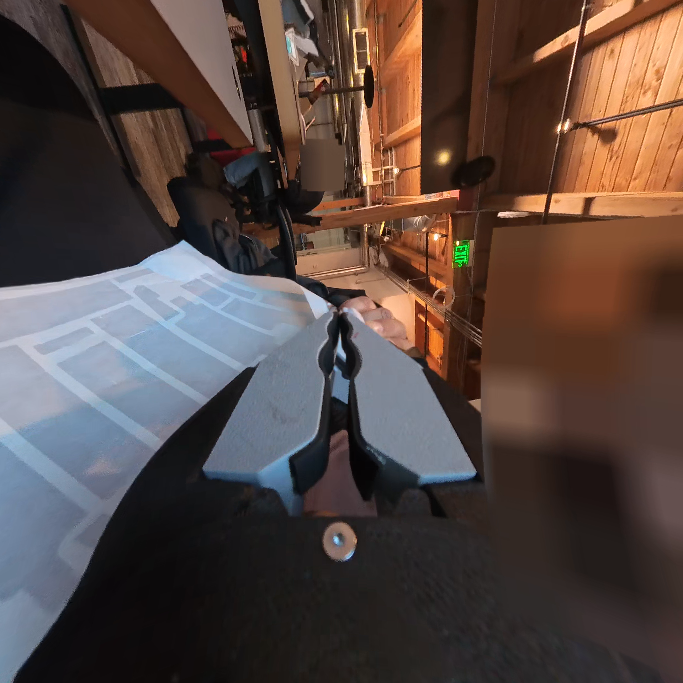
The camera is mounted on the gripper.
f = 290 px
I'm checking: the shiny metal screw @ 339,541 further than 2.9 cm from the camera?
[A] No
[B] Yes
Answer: B
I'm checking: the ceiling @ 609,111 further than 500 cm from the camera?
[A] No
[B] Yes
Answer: A
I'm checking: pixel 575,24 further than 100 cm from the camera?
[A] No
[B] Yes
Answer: B
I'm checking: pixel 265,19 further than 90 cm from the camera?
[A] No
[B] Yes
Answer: A
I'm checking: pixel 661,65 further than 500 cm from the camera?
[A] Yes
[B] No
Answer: B
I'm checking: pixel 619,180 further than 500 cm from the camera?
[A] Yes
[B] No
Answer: B
